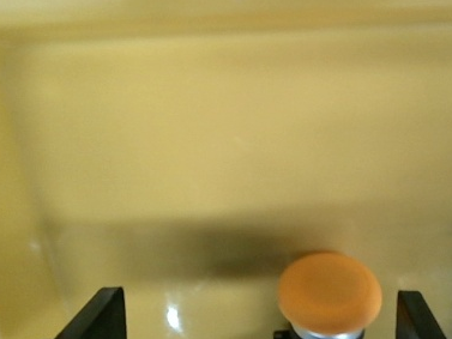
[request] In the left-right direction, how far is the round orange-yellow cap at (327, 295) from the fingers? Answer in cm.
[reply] right 2 centimetres
